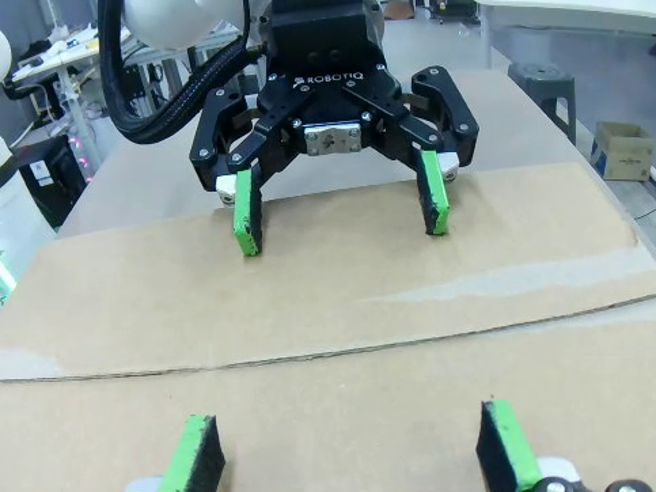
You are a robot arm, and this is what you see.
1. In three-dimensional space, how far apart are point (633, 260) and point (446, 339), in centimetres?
They're about 13.5 centimetres apart.
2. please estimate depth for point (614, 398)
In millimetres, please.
Maybe 168 millimetres.
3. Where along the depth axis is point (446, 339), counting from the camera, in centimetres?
About 17.0 centimetres.
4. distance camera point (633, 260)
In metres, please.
Somewhere near 0.226 metres.
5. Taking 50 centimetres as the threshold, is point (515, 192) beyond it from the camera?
no
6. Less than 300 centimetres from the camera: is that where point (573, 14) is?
yes
